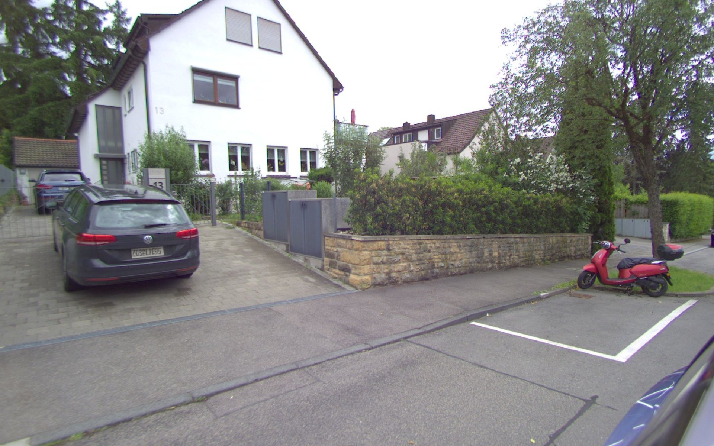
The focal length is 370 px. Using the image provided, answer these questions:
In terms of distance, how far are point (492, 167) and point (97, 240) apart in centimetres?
1411

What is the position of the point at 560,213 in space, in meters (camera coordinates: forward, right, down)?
(13.04, 7.38, -0.17)

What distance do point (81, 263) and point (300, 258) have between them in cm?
430

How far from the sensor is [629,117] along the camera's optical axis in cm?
942

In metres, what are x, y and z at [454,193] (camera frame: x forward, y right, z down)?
(9.15, 2.54, -0.61)

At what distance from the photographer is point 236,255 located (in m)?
8.16

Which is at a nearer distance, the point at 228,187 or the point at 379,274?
the point at 379,274

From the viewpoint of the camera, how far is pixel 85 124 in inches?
774

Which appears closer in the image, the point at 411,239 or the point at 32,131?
the point at 411,239

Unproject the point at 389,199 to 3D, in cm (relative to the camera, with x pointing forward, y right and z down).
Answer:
(757, 76, -38)

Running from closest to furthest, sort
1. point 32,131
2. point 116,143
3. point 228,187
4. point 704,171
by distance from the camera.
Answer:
point 228,187 < point 116,143 < point 32,131 < point 704,171

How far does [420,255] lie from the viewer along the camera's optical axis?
7.81m

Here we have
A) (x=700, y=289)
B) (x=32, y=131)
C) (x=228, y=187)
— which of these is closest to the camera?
(x=700, y=289)

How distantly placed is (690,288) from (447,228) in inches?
215

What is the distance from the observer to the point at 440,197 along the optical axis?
27.5 feet

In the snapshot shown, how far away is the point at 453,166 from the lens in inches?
705

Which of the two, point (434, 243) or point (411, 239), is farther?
point (434, 243)

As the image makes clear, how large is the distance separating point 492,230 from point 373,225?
457 centimetres

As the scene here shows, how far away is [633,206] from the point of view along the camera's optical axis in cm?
2609

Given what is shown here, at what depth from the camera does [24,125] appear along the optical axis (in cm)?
2590

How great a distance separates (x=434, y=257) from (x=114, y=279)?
5.91 metres

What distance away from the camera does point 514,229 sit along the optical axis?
36.7 ft

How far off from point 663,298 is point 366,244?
20.1 feet
